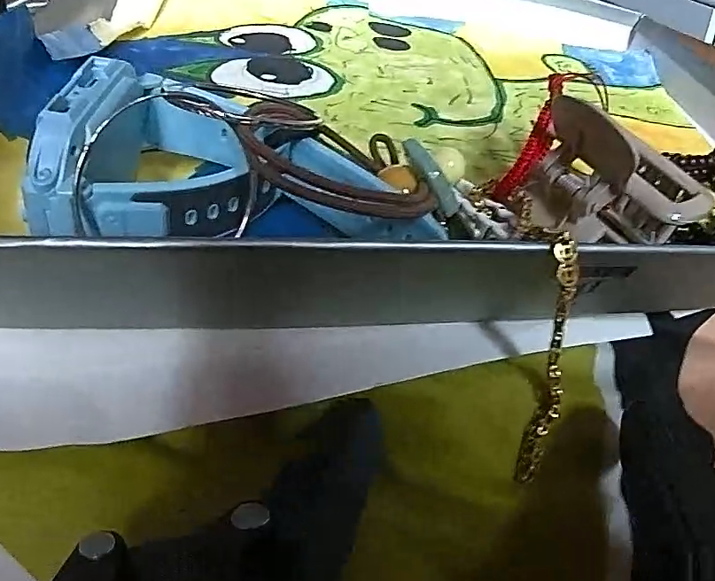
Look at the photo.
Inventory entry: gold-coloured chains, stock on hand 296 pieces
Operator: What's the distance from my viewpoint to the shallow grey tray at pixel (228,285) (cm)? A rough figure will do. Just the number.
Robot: 11
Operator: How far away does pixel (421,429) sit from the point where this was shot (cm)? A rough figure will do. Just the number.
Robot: 12
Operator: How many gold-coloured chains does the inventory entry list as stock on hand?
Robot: The entry lists 296 pieces.
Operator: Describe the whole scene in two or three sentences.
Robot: A grey metallic tray holds a jumble of accessories, including a pale blue watch, a brownish hair claw clip, a red braided cord and a brown cord. A gold chain hangs over the tray's front edge. A green cartoon face with big eyes is drawn on the surface beneath the accessories, and the dark tips of a gripper show at the bottom left.
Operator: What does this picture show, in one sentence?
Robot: It shows assorted jewellery and accessories lying on a colourful cartoon drawing in a metallic tray, with a gold chain dangling over the edge.
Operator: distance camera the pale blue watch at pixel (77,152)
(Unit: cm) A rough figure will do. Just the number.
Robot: 11
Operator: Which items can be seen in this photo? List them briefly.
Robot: Pale blue watch, hair claw clip, gold chain, red cord, brown cord, metal hoop, tray, cartoon drawing
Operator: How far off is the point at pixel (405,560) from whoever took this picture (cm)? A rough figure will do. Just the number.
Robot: 10
